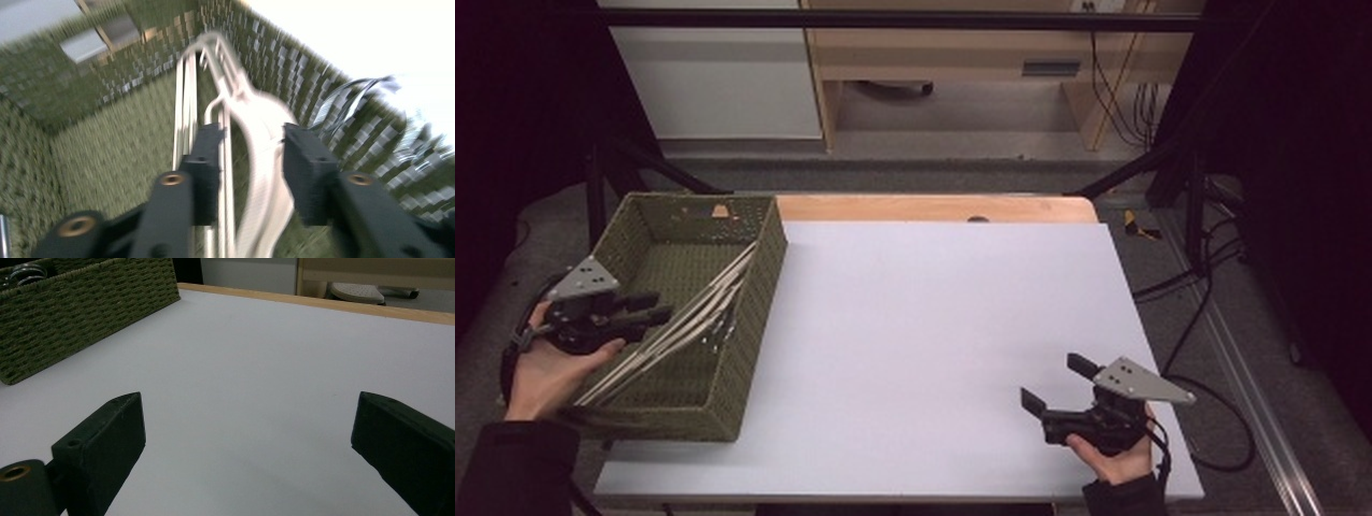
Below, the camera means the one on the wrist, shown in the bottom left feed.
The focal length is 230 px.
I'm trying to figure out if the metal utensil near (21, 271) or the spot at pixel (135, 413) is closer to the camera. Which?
The spot at pixel (135, 413) is nearer.
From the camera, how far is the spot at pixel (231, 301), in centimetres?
The spot at pixel (231, 301) sits about 51.3 centimetres away.
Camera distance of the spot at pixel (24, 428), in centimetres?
I'd estimate 27.9 centimetres.
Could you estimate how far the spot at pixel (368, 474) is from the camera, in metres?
Depth: 0.186 metres.
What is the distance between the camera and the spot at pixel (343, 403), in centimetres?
Roughly 24.8 centimetres from the viewpoint.
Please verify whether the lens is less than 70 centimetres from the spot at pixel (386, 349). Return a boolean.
True
